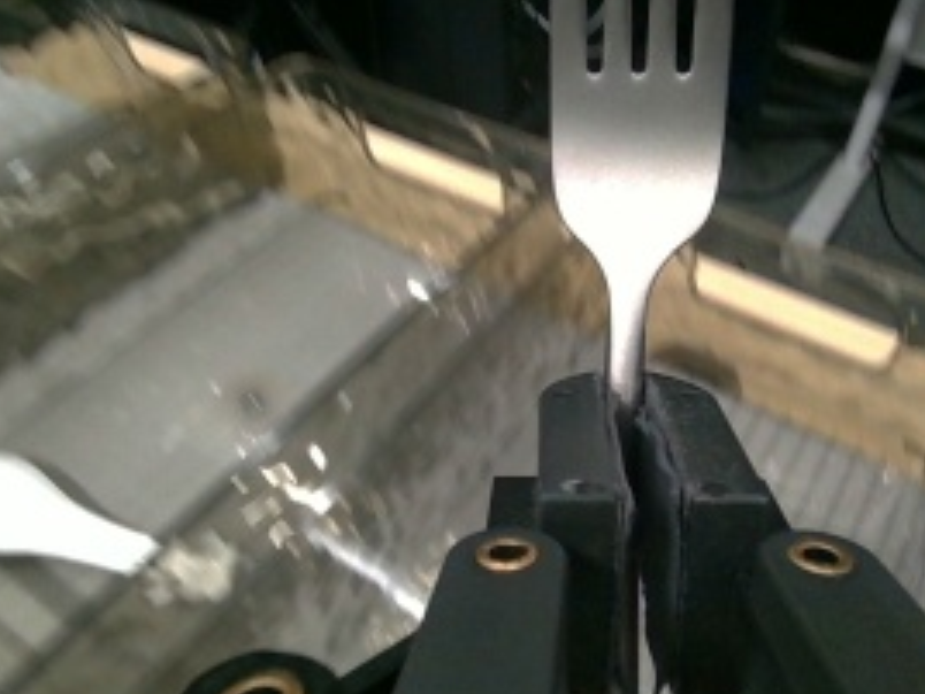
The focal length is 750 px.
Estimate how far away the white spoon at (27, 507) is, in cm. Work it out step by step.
Real span ~ 3.6 cm
Edge pixels: (24, 554), (31, 464)
Span in pixels = sqrt((31 - 24)**2 + (554 - 464)**2) = 90 px
Depth = focal length * real span / span in pixels = 750 * 3.6 / 90 = 30.0 cm
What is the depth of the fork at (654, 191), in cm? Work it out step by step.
Real span ~ 2.1 cm
Edge pixels: (557, 191), (712, 191)
Span in pixels = 712 - 557 = 155 px
Depth = focal length * real span / span in pixels = 750 * 2.1 / 155 = 10.2 cm
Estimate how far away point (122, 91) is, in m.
0.454
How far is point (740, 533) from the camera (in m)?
0.074
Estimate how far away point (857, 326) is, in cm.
28.1
